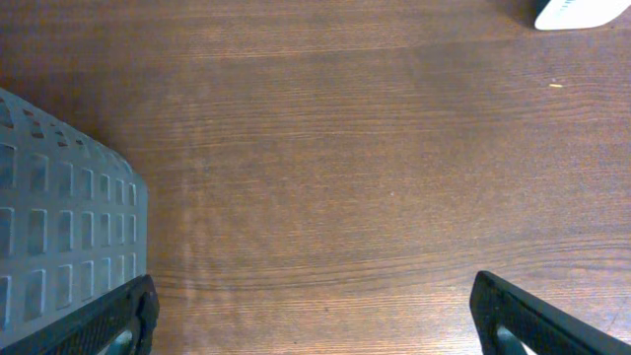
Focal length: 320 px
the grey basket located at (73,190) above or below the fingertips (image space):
above
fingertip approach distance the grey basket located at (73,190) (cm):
12
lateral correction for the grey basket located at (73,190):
left
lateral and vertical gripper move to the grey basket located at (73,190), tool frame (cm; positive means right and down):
-17, 3
